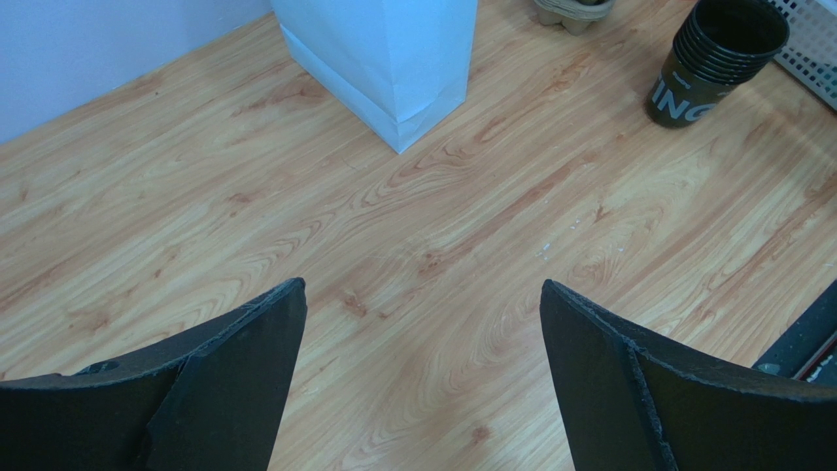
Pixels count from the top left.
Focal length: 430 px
If the end effector travels 16 centimeters straight along where it's pointed, does it stop short of the bag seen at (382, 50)? Return a boolean.
true
lateral offset of the bag from the gripper fingers (centimeters)? Roughly is fine. Just the number. Use signs: + is right.
-4
